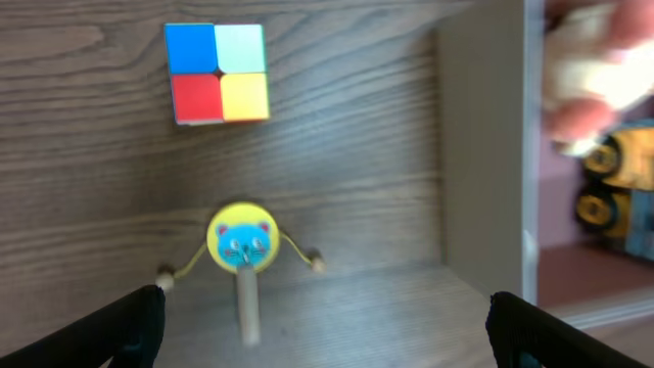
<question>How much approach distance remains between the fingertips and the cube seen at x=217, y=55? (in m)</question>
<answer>Approximately 0.11 m.</answer>
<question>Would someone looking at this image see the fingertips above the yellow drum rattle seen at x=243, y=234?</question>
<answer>No.</answer>
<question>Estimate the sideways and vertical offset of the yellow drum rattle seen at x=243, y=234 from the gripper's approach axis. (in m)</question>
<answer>0.06 m to the left, then 0.06 m down.</answer>
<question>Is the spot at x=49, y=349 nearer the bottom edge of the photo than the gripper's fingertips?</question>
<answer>Yes.</answer>
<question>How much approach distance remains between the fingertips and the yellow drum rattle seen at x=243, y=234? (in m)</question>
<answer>Approximately 0.12 m.</answer>
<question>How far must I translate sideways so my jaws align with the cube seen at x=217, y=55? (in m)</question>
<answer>0.06 m to the left.</answer>
